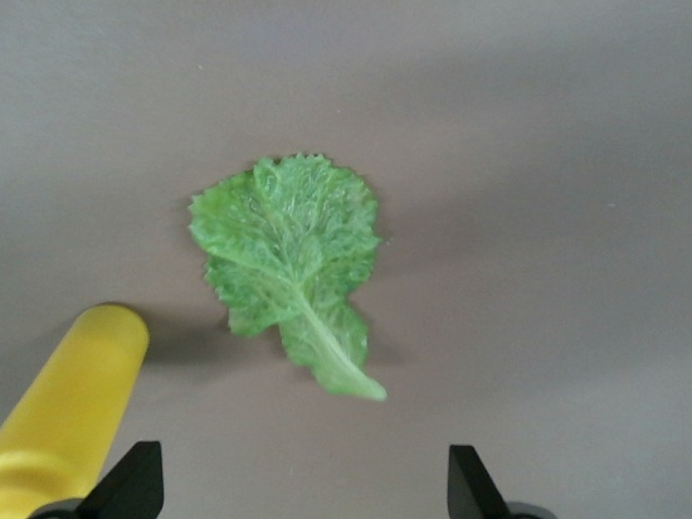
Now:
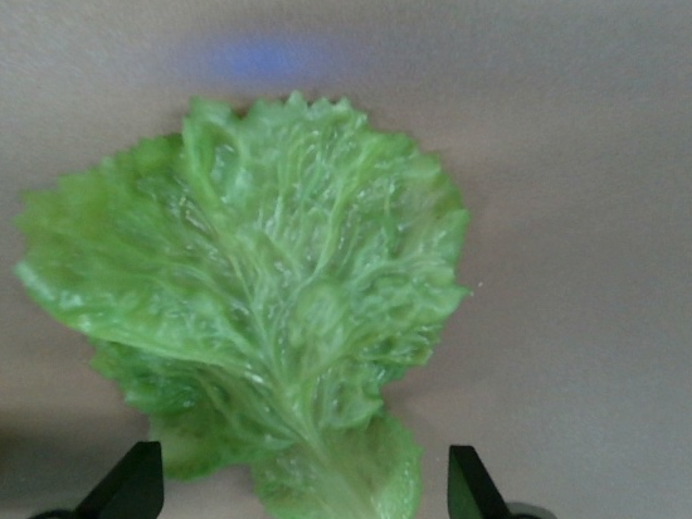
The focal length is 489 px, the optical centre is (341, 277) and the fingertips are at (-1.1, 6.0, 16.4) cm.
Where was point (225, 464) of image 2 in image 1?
[268, 325]
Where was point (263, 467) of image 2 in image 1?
[286, 326]
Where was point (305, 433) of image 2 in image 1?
[306, 307]
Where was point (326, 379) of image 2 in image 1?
[316, 285]
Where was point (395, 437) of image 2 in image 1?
[352, 319]
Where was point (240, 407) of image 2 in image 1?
[275, 296]
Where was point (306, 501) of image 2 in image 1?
[307, 347]
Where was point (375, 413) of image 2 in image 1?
[341, 305]
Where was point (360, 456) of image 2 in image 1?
[333, 324]
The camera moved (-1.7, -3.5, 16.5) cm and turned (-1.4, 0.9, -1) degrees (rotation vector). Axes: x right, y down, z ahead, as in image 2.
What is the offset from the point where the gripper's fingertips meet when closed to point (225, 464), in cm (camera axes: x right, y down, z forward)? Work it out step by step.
Same point in image 1: (268, 325)
Lens distortion: small
Corrected for the turn = (268, 325) rotated by (1.4, -0.9, 1) degrees = (260, 312)
Parallax in y = 312 − 464 = -152 px
Pixels from centre = 312 − 277 = 35 px
Depth = (focal length × move down − pixels from centre × move ahead) / parallax = (489 × (-3.5) − 35 × 16.5) / (-152) = (-1711.5 − 577.5) / (-152) = -2289 / (-152) = 15.1 cm
Right of the camera = (x − centre x) × depth / focal length = (225 − 341) × 15.1 / 489 = -3.6 cm
Down from the camera = (y − centre y) × depth / focal length = (464 − 277) × 15.1 / 489 = 5.8 cm
From the fingertips = (right, down, depth) − fingertips = (-3.6, 5.8, 15.1) − (-1.1, 6.0, 16.4) = (-2.5, -0.2, -1.3) cm
Is that point where the fingertips would close? maybe
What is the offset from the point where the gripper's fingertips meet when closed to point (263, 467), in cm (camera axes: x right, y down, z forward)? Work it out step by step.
Same point in image 1: (286, 326)
Lens distortion: small
Corrected for the turn = (286, 326) rotated by (1.4, -0.9, 1) degrees = (278, 313)
Parallax in y = 313 − 467 = -154 px
Pixels from centre = 313 − 277 = 36 px
Depth = (focal length × move down − pixels from centre × move ahead) / parallax = (489 × (-3.5) − 36 × 16.5) / (-154) = (-1711.5 − 594) / (-154) = -2305.5 / (-154) = 15.0 cm
Right of the camera = (x − centre x) × depth / focal length = (263 − 341) × 15.0 / 489 = -2.4 cm
Down from the camera = (y − centre y) × depth / focal length = (467 − 277) × 15.0 / 489 = 5.8 cm
From the fingertips = (right, down, depth) − fingertips = (-2.4, 5.8, 15.0) − (-1.1, 6.0, 16.4) = (-1.3, -0.2, -1.4) cm
Is that point where the fingertips would close? yes
